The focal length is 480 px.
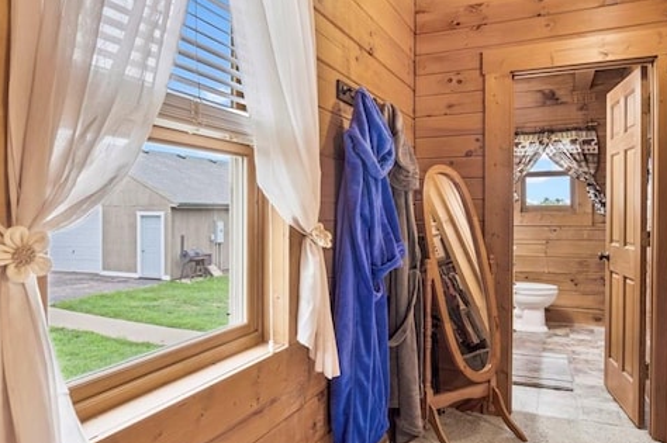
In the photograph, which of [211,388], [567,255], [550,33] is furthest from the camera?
[567,255]

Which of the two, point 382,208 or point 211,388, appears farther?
point 382,208

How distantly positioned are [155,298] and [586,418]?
2.69 metres

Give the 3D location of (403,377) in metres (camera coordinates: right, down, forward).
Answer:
(0.32, 0.73, 2.31)

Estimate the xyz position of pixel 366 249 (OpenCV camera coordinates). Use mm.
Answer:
(127, 109, 1910)

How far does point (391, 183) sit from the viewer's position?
2295 mm

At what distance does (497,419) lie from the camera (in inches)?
114

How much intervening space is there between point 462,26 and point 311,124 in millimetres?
1879

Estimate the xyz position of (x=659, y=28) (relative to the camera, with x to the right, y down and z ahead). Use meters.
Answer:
(1.71, -1.02, 2.61)

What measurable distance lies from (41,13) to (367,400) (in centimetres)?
167

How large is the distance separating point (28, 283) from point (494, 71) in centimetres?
278

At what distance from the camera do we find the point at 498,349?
2.83 metres

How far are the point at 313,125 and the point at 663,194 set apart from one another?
2051mm

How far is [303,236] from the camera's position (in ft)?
5.43

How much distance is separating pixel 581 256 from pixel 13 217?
550 cm

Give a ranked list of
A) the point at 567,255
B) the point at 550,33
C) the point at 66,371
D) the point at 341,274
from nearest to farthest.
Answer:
the point at 66,371 < the point at 341,274 < the point at 550,33 < the point at 567,255

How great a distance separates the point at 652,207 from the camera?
2722 millimetres

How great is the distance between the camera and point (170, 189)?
131 cm

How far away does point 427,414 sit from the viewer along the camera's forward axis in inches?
99.4

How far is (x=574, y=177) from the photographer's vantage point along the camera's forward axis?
17.2 feet

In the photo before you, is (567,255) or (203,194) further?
(567,255)

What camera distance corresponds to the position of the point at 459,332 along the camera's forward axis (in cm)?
279
